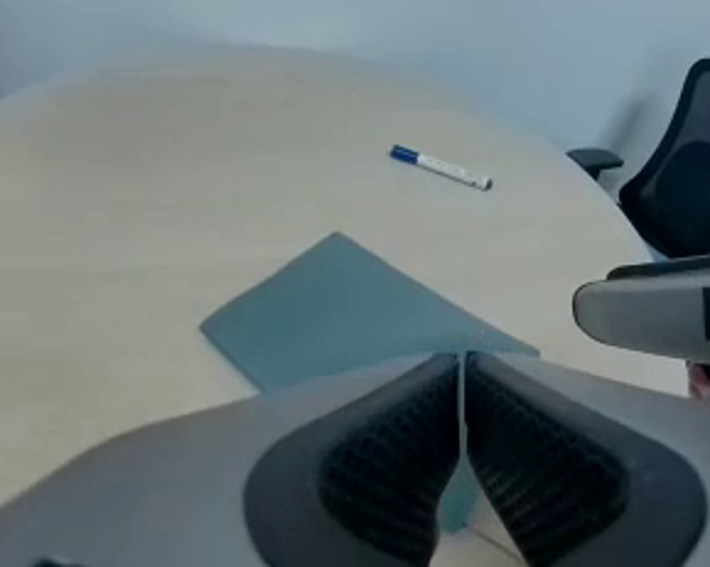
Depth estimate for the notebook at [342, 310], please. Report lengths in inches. It's about 12.9 in away.
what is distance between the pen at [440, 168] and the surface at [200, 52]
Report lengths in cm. roughly 57.5 cm
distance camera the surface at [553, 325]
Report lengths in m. Roughly 0.338 m.
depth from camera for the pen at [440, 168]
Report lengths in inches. 18.9 in, roughly.
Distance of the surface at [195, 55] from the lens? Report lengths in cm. 66.5 cm from the camera.
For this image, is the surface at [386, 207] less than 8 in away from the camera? No
